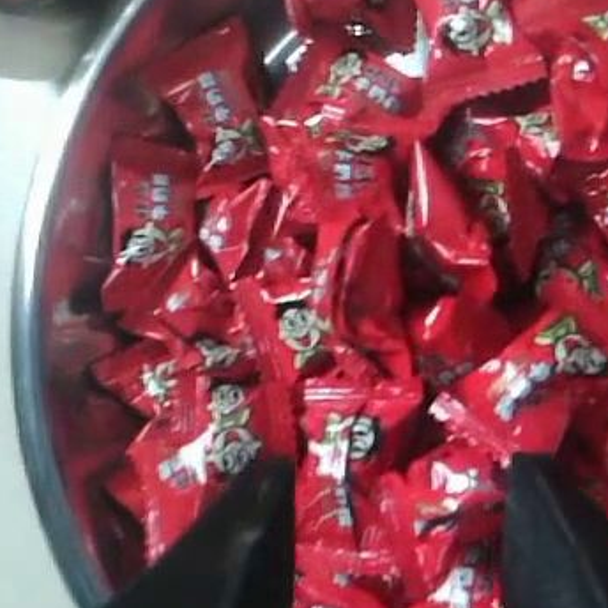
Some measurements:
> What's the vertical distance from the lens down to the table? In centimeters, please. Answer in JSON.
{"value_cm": 19.4}
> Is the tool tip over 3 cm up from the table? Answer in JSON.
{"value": true}
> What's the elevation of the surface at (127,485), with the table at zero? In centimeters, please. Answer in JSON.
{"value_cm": 2.1}
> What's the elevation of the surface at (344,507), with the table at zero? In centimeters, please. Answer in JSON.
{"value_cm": 2.5}
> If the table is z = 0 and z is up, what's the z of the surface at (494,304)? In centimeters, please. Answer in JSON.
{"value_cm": 1.7}
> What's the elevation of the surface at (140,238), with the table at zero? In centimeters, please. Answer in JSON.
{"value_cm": 1.8}
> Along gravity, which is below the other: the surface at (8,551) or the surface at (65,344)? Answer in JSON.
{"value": "surface at (8,551)"}
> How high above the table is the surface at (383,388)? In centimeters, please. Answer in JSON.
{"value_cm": 1.8}
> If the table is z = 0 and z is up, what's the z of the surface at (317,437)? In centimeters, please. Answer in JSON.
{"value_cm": 2.2}
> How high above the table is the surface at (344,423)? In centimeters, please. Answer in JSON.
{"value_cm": 2.2}
